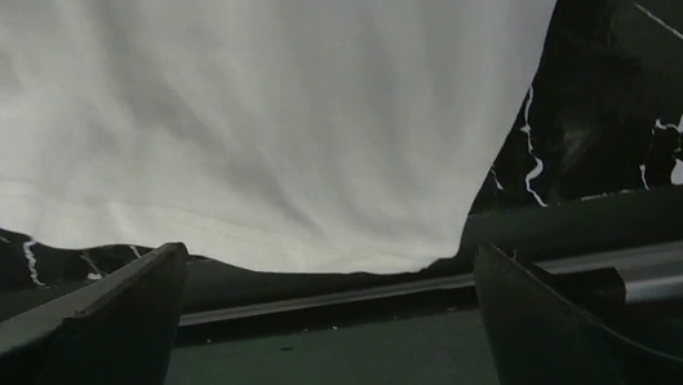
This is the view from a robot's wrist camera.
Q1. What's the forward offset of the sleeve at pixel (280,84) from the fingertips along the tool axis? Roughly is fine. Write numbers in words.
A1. Two inches

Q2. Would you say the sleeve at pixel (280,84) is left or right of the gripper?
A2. Left

